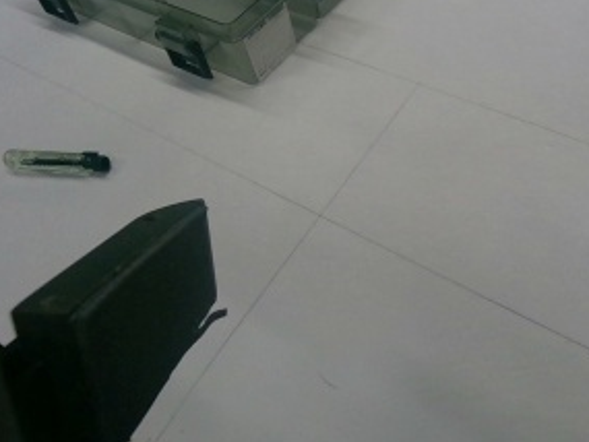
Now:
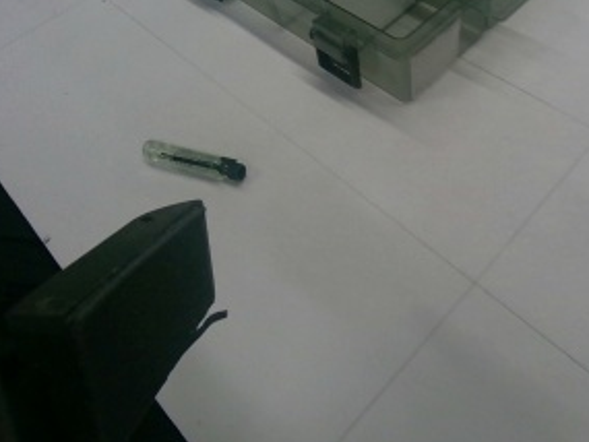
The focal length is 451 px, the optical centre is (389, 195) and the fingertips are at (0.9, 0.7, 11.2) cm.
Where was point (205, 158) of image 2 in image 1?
[67, 156]
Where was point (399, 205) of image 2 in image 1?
[253, 167]
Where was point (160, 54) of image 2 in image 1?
[17, 77]
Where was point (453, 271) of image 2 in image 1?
[302, 210]
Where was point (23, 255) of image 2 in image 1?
out of view
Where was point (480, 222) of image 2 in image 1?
[322, 168]
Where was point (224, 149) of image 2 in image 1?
[87, 148]
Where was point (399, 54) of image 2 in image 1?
[233, 38]
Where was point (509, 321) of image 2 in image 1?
[350, 239]
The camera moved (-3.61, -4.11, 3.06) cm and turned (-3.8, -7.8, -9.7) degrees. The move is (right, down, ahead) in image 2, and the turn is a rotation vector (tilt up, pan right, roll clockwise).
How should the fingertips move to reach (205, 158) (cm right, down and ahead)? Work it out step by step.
Same point in image 1: (67, 156)
Lens distortion: small
Corrected for the turn = (67, 156) rotated by (3.8, 7.8, 9.7) degrees = (161, 85)
Disparity in y = 85 - 158 = -73 px
Pixels from centre = 85 - 195 = -110 px
Depth = (focal length * move down - pixels from centre * move ahead) / disparity = (451 * (-4.11) - (-110) * 3.06) / (-73) = (-1853.61 - (-336.6)) / (-73) = -1517.01 / (-73) = 20.8 cm
Right of the camera = (x - centre x) * depth / focal length = (205 - 389) * 20.8 / 451 = -8.5 cm
Down from the camera = (y - centre y) * depth / focal length = (158 - 195) * 20.8 / 451 = -1.7 cm
From the fingertips = (right, down, depth) - fingertips = (-8.5, -1.7, 20.8) - (0.9, 0.7, 11.2) = (-9.4, -2.4, 9.6) cm
Between the fingers? no
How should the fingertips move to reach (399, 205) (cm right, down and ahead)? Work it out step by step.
Same point in image 1: (253, 167)
Lens distortion: small
Corrected for the turn = (253, 167) rotated by (3.8, 7.8, 9.7) degrees = (326, 121)
Disparity in y = 121 - 205 = -84 px
Pixels from centre = 121 - 195 = -74 px
Depth = (focal length * move down - pixels from centre * move ahead) / disparity = (451 * (-4.11) - (-74) * 3.06) / (-84) = (-1853.61 - (-226.44)) / (-84) = -1627.17 / (-84) = 19.4 cm
Right of the camera = (x - centre x) * depth / focal length = (399 - 389) * 19.4 / 451 = 0.4 cm
Down from the camera = (y - centre y) * depth / focal length = (205 - 195) * 19.4 / 451 = 0.4 cm
From the fingertips = (right, down, depth) - fingertips = (0.4, 0.4, 19.4) - (0.9, 0.7, 11.2) = (-0.5, -0.3, 8.2) cm
Between the fingers? no
